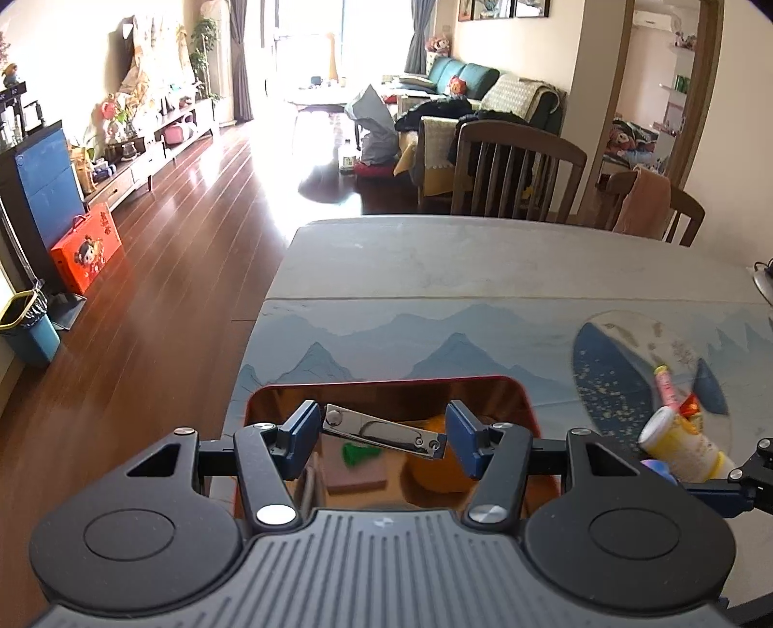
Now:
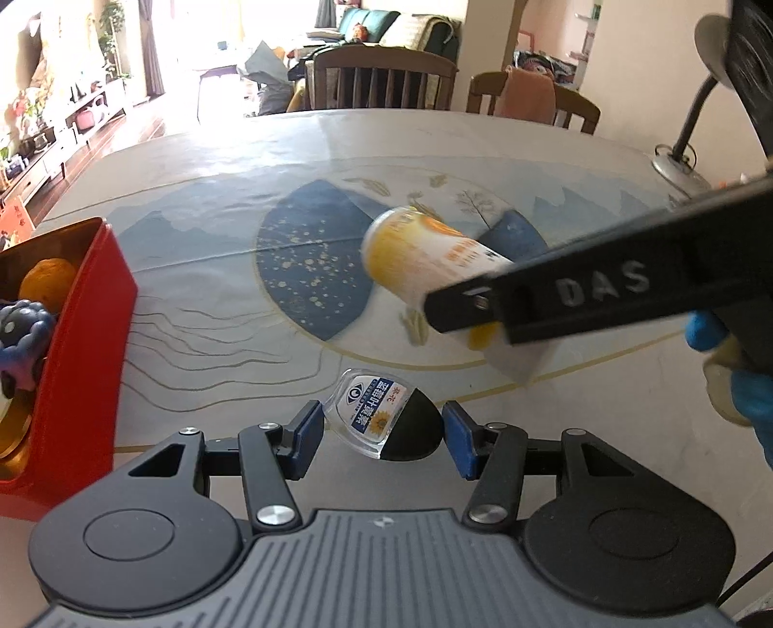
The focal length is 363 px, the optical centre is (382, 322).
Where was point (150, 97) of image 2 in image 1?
[237, 121]
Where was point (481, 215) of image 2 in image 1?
[688, 366]
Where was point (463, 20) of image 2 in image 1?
[568, 90]
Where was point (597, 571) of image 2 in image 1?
on the gripper
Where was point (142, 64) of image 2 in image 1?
[231, 86]
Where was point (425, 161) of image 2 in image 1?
[642, 306]
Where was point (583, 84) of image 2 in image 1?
[687, 178]
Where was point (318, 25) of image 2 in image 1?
[408, 70]
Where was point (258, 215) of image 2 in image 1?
[565, 360]
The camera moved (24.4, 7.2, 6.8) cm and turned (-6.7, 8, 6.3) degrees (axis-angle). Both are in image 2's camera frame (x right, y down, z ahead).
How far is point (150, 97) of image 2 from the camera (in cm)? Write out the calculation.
Same point in image 1: (237, 121)
Lens distortion: too large to triangulate
Depth by eye ≈ 314.8 cm
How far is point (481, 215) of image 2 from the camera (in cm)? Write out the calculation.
Same point in image 1: (688, 366)
Lens distortion: too large to triangulate
Depth by eye ≈ 31.4 cm
